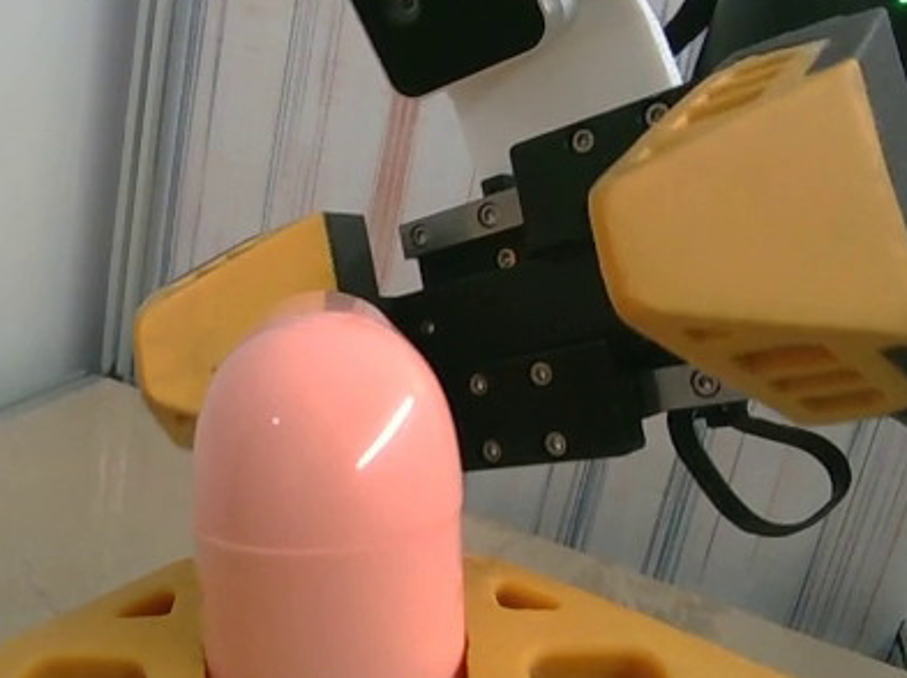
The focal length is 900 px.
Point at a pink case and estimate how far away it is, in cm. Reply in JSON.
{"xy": [324, 446], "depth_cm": 6.3}
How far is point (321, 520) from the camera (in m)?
0.061
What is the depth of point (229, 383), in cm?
6.9
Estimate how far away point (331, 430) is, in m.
0.063
